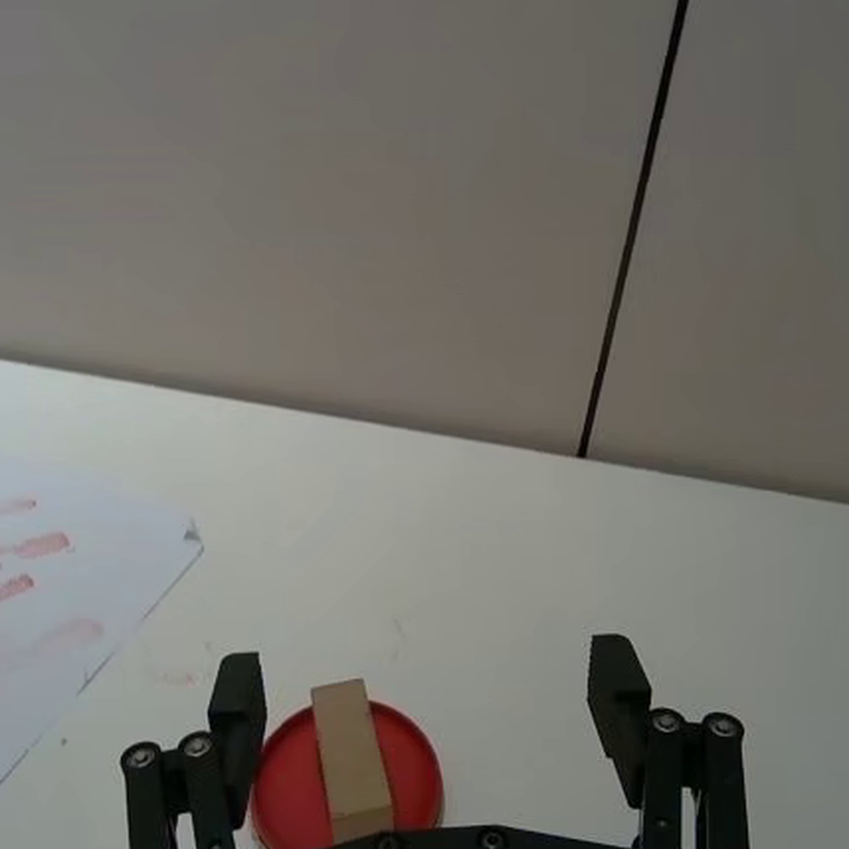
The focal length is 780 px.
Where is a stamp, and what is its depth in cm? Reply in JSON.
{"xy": [347, 754], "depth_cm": 24.2}
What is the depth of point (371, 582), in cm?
35.6
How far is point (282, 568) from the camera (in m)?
0.359
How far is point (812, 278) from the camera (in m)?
0.379
